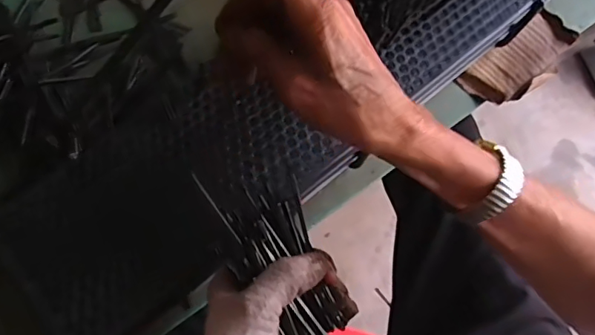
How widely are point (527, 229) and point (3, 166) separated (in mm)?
430

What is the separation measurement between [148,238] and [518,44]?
17.62 inches

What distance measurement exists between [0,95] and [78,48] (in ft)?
0.304

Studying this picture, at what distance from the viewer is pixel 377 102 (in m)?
0.294

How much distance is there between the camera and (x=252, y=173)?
40.5 centimetres

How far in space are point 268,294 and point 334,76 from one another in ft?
0.459

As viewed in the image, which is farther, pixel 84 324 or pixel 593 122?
pixel 593 122

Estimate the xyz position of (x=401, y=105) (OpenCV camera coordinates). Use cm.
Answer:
(6.0, -3.7, 30.4)

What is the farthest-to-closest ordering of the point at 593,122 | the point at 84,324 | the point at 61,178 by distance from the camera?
the point at 593,122 > the point at 61,178 > the point at 84,324

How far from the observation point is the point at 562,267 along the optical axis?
1.142ft

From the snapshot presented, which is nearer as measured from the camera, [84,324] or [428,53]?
[84,324]

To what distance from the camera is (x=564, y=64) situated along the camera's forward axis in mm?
1376

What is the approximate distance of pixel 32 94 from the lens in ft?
1.490

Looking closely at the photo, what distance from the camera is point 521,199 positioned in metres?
0.331

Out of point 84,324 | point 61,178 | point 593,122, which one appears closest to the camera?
point 84,324

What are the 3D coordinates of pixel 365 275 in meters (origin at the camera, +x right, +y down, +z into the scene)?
(0.138, 0.230, 1.068)

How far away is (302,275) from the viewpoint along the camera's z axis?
320 mm

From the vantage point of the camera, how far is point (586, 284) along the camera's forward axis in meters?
0.352

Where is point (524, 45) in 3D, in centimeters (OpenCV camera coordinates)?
(24.2, -13.1, 57.7)

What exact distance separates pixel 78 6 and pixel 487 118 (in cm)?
103.1

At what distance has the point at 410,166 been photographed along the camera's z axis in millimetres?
315

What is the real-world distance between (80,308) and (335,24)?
27.0 cm
